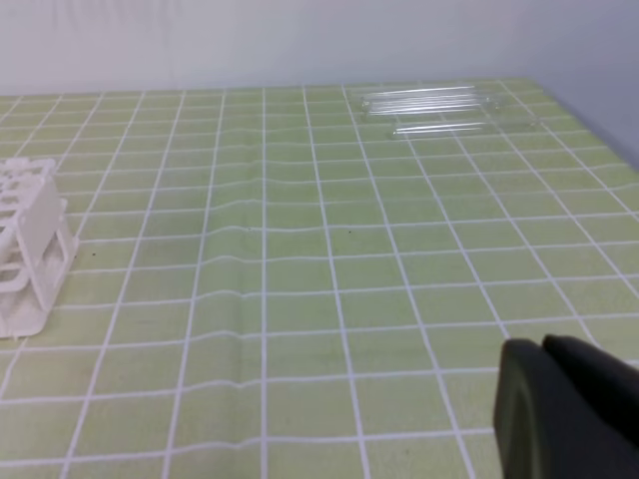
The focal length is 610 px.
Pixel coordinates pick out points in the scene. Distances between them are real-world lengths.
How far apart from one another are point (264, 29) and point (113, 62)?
0.590ft

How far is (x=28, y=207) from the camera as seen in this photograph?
1.172ft

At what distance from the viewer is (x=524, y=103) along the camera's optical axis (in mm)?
674

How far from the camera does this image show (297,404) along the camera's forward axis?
314mm

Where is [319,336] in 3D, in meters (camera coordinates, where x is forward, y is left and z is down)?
(0.357, -0.007, 0.048)

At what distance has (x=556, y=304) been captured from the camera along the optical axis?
0.381m

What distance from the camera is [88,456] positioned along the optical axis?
0.947 ft

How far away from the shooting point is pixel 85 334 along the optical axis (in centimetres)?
36.0

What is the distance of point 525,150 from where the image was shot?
57.2 centimetres

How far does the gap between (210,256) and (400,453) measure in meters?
0.202

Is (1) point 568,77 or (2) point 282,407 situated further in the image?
(1) point 568,77

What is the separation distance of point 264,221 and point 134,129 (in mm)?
234

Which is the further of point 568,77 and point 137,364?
point 568,77

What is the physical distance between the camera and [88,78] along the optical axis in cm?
71.8

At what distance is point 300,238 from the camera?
448mm

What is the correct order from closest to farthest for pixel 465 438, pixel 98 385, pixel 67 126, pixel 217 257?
pixel 465 438, pixel 98 385, pixel 217 257, pixel 67 126

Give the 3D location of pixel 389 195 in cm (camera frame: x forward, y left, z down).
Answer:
(50.2, -6.7, -5.1)

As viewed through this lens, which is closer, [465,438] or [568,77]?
[465,438]

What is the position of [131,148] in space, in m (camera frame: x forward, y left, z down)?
(0.584, 0.170, -0.103)

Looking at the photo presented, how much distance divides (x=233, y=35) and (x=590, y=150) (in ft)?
1.323

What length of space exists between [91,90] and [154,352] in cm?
48.4

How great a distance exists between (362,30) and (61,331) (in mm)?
504

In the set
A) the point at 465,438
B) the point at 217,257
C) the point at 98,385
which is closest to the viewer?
the point at 465,438
